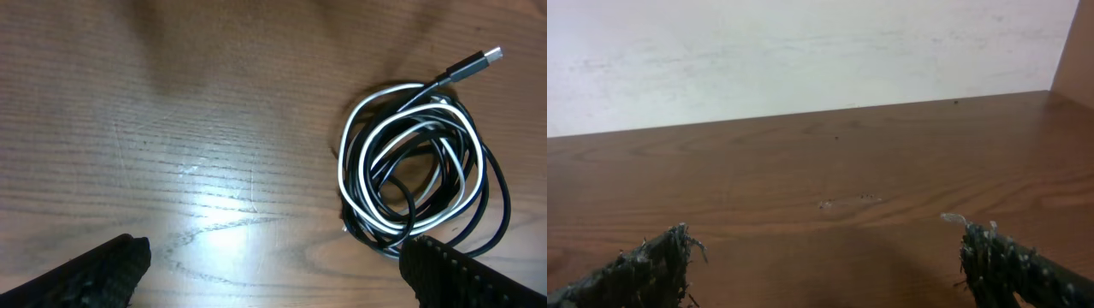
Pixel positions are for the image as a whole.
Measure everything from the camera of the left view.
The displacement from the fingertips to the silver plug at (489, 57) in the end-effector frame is 12 cm right, 5 cm up and 9 cm forward.
